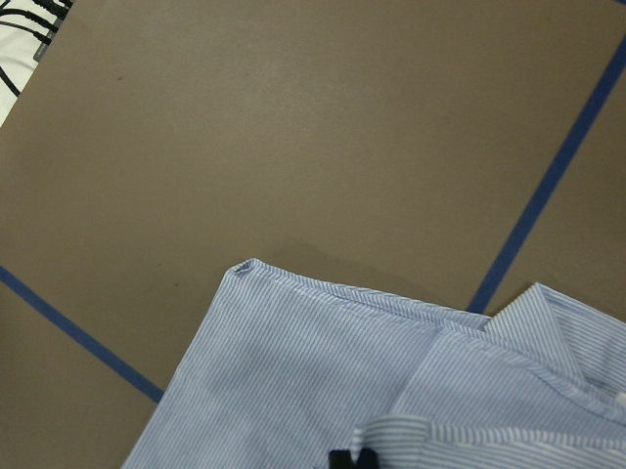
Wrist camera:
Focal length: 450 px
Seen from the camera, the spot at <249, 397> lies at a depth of 29.9 centimetres.
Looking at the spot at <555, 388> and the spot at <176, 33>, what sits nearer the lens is the spot at <555, 388>.
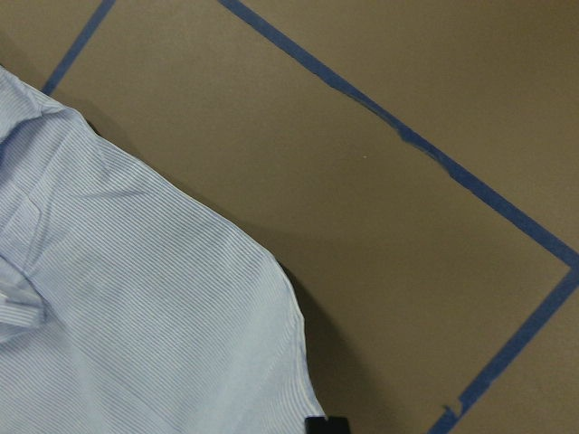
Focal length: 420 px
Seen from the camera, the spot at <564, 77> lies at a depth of 27.3 centimetres.
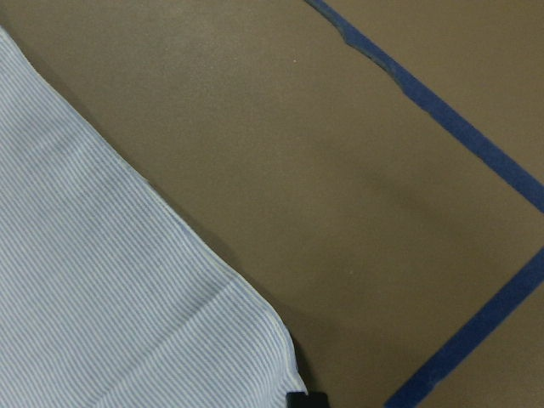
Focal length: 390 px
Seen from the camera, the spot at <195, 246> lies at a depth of 20.3 centimetres.
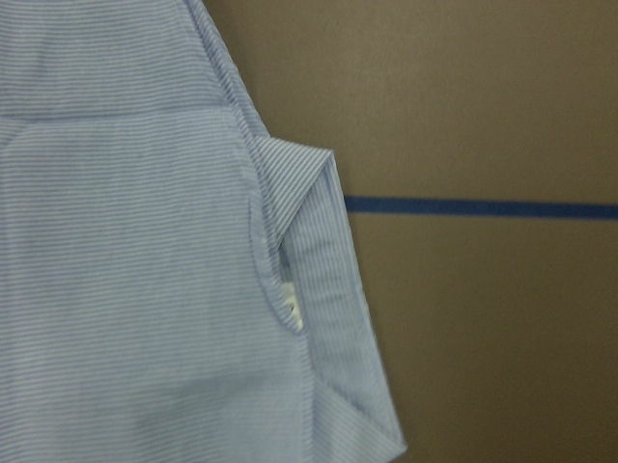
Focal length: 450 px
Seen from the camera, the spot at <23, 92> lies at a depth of 24.0 centimetres.
